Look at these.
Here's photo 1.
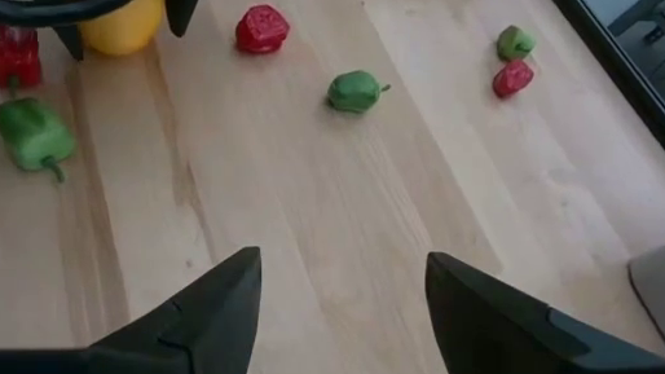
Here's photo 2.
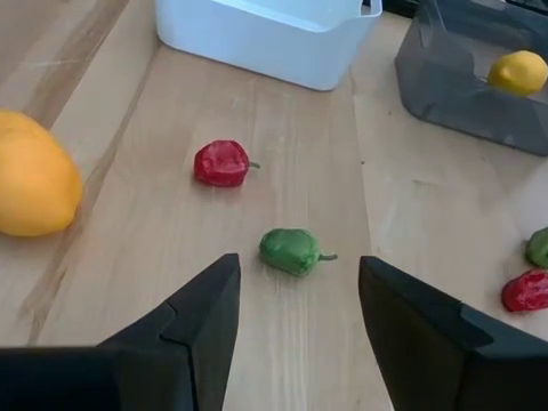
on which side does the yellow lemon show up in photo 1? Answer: Left.
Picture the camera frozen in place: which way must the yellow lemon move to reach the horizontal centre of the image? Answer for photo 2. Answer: Left.
